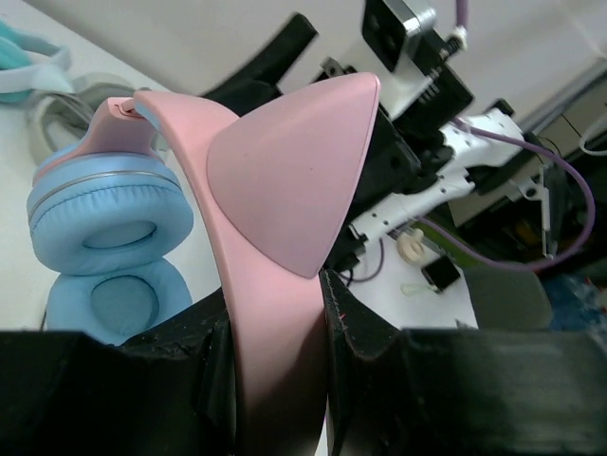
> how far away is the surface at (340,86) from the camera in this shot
About 102 millimetres.
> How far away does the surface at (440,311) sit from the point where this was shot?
About 908 millimetres.
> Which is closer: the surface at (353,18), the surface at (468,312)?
The surface at (353,18).
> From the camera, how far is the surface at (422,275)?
About 946 millimetres.
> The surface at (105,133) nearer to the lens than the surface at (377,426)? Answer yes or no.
No.
